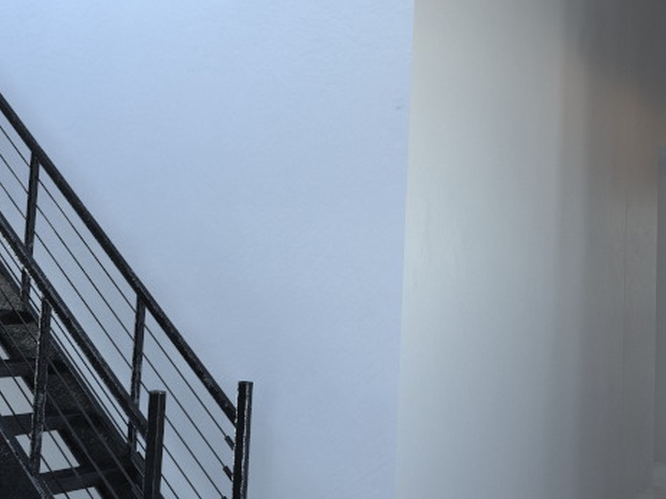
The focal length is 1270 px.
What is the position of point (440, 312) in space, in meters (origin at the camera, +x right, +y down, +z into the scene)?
(0.41, 0.24, 4.96)

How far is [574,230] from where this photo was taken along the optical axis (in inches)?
262

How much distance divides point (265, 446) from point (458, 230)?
3.71 ft

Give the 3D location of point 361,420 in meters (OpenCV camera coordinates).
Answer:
(0.10, 0.60, 4.66)

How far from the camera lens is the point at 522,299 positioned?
589 centimetres

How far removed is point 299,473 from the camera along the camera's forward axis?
4762mm

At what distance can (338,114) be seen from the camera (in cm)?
474

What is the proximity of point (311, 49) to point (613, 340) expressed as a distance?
11.0 ft

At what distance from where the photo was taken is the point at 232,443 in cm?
455

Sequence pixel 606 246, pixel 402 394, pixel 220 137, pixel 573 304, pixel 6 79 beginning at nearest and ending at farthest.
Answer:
1. pixel 402 394
2. pixel 220 137
3. pixel 6 79
4. pixel 573 304
5. pixel 606 246

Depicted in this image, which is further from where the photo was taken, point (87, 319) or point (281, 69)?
point (87, 319)

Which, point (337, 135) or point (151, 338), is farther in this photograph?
point (151, 338)

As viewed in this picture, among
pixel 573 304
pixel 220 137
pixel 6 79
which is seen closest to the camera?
pixel 220 137

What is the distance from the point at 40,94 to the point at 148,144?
2.00 feet

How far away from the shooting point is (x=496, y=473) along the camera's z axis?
5614 mm

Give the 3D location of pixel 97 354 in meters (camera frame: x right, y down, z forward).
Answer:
(-0.76, 0.34, 4.14)

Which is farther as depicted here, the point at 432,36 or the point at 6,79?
the point at 6,79

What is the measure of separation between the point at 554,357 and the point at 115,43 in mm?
2669

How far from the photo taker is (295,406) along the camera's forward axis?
478cm

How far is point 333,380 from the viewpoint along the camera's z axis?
4.71m

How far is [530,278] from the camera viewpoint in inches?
236

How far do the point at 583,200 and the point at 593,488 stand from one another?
1.55m

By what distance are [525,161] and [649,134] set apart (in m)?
2.62
